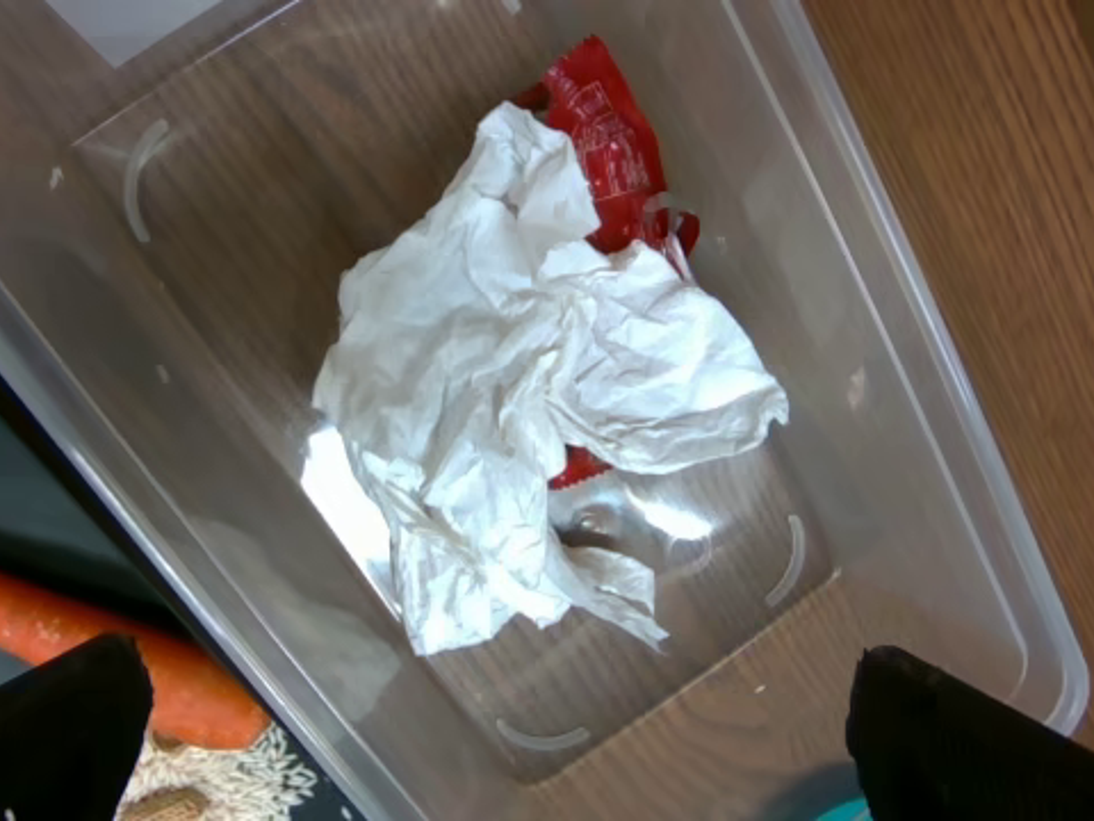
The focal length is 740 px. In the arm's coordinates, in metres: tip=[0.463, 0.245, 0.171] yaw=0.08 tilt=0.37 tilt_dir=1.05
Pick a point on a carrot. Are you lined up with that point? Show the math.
Carrot: pixel (21, 616)
Spot straight below the gripper: (405, 453)
Offset right in the picture ≈ -0.118 m
Offset up in the picture ≈ -0.052 m
Picture right, in the arm's axes = (cos(yaw), sin(yaw)) = (cos(0.08), sin(0.08)) = (0.997, 0.080)
Picture up, in the arm's axes = (-sin(yaw), cos(yaw)) = (-0.080, 0.997)
Move = offset right × picture right + offset up × picture up = -0.118 × (0.997, 0.080) + (-0.052) × (-0.080, 0.997) = (-0.113, -0.061) m
Goal = tip + move = (0.463, 0.245) + (-0.113, -0.061) = (0.350, 0.184) m
Length of the move = √((-0.113)² + (-0.061)²) = 0.128 m
Lined up (within 0.02 m)? 0.128 ≥ 0.02, so no
